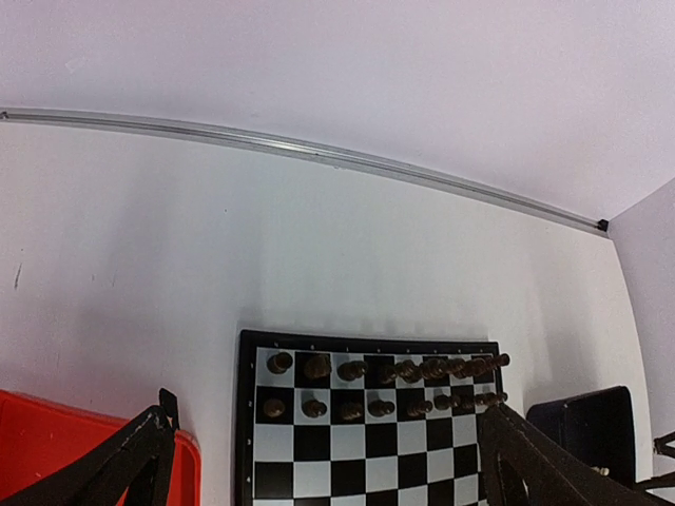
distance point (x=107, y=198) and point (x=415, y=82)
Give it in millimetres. roughly 351 millimetres
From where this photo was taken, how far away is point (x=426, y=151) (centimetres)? roughly 46.7 centimetres
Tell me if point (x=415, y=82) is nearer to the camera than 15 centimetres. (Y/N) N
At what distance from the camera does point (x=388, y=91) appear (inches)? roughly 14.8 inches
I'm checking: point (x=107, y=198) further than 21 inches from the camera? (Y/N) N
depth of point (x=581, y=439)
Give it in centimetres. roughly 36.2 centimetres
